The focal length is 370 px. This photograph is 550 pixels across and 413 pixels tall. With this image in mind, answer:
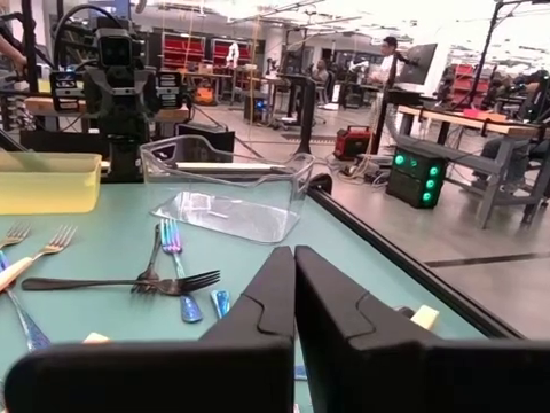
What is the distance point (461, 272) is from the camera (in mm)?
2236

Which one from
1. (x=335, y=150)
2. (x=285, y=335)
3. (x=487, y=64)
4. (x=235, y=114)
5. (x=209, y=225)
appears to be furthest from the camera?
(x=235, y=114)

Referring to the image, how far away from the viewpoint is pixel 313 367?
7.9 cm

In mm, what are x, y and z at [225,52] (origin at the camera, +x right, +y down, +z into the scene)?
(-547, -1674, 3982)

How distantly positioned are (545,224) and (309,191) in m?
3.155

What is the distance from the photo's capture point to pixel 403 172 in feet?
10.450

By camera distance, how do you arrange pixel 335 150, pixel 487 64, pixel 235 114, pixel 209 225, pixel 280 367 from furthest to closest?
1. pixel 235 114
2. pixel 335 150
3. pixel 487 64
4. pixel 209 225
5. pixel 280 367

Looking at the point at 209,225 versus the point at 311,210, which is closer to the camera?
the point at 209,225

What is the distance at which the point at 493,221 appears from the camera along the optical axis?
9.873 ft

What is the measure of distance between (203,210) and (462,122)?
1965 mm

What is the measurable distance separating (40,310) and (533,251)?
2.968 metres

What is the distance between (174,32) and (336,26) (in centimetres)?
171.0

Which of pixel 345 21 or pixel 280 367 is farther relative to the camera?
pixel 345 21

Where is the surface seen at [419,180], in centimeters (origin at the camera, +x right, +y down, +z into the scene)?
(115.9, -20.7, 305.7)

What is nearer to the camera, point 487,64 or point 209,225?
point 209,225

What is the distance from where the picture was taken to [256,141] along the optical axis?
3.508m

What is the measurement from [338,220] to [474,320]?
0.271 metres

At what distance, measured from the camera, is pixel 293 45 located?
4.075 m

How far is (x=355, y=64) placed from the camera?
4.191 m

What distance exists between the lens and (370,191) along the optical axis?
3414 millimetres

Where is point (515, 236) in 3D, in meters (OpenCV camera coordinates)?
(1.730, 0.220, 2.782)

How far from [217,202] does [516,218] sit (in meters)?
3.272

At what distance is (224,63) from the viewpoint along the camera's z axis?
402.2cm
